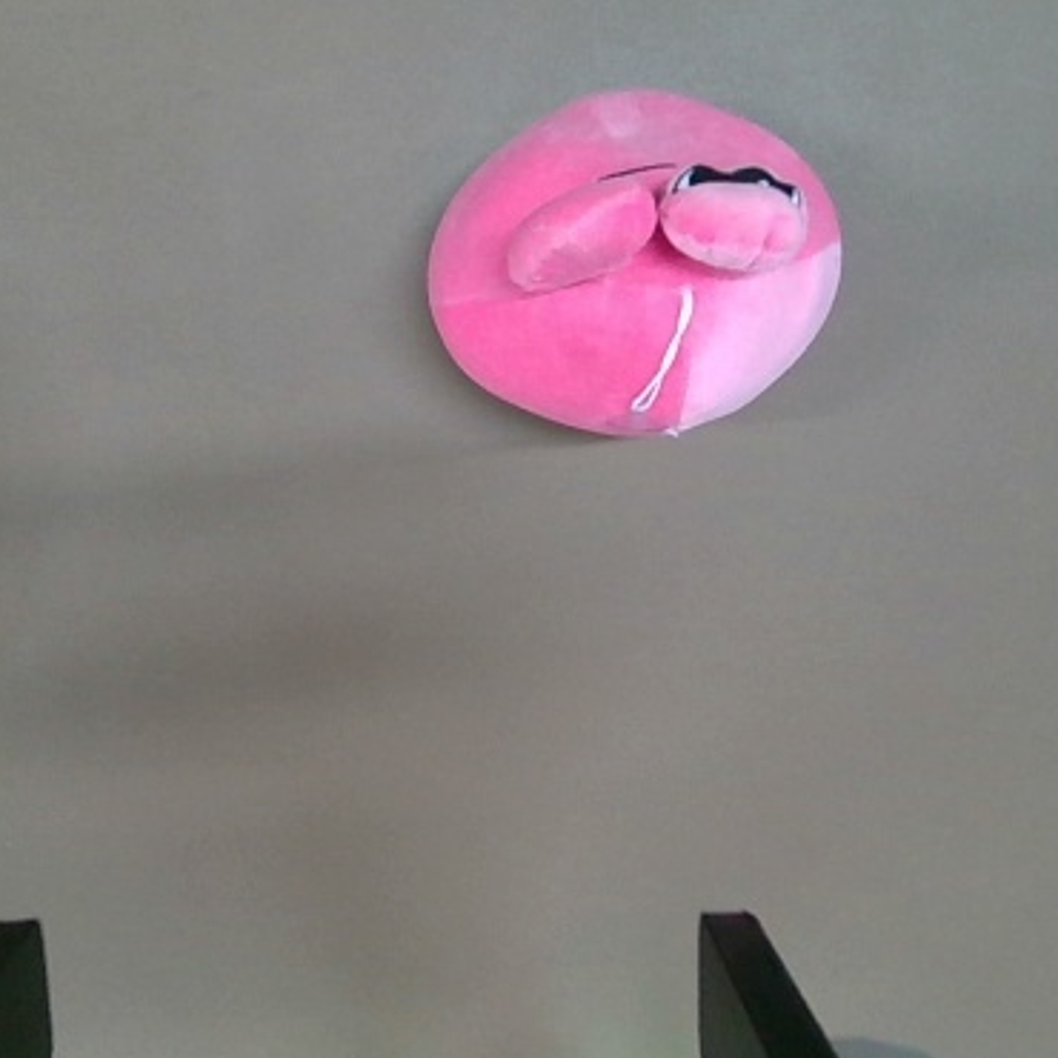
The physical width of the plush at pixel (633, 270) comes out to 17.0 cm.
